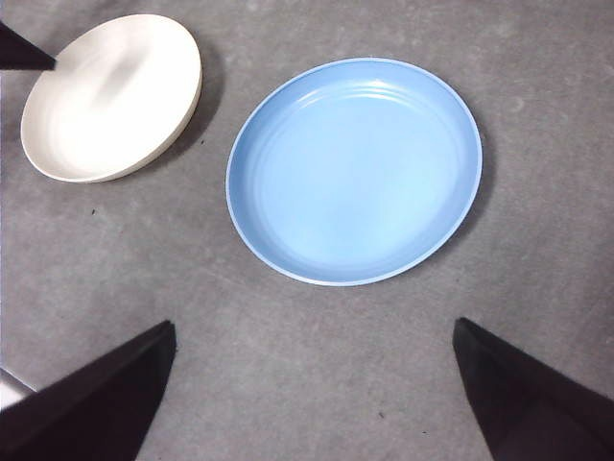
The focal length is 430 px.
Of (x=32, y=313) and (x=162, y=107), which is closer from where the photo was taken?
(x=32, y=313)

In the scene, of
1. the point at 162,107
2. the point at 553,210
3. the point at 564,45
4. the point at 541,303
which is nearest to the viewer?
the point at 541,303

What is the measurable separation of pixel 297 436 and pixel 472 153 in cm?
23.5

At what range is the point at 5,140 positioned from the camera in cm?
48.3

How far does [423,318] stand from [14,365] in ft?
1.12

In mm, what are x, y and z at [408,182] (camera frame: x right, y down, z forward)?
(73, -36, 340)

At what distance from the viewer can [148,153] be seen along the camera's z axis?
1.264ft

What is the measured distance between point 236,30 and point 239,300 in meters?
0.29

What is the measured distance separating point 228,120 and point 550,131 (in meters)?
0.28

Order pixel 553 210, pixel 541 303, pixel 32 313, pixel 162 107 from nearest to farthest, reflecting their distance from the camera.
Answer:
1. pixel 541 303
2. pixel 553 210
3. pixel 32 313
4. pixel 162 107

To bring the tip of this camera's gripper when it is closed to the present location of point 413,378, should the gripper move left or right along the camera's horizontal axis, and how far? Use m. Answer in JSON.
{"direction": "right", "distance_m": 0.065}

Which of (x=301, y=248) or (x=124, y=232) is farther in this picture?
(x=124, y=232)

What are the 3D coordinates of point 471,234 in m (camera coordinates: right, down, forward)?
(0.115, 0.004, 0.319)

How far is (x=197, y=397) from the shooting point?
32.0 centimetres

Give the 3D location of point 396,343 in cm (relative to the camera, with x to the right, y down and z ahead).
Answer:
(5.7, 8.0, 30.2)

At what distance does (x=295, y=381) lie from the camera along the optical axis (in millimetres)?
308

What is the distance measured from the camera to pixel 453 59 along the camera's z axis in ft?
1.25

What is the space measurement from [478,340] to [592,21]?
1.239ft

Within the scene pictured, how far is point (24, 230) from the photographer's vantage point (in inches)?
16.67

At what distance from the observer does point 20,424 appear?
7.3cm

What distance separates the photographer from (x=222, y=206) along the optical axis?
37.9cm

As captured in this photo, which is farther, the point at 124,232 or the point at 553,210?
the point at 124,232

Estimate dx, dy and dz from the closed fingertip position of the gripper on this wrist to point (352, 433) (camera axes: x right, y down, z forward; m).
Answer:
(0.024, 0.105, 0.164)

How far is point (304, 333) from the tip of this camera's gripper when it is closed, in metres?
0.20

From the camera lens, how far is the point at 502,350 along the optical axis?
3.93 inches

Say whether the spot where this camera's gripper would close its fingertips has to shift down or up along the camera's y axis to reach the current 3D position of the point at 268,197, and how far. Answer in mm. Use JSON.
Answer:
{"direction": "up", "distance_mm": 56}

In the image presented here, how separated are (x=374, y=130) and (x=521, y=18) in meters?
0.16
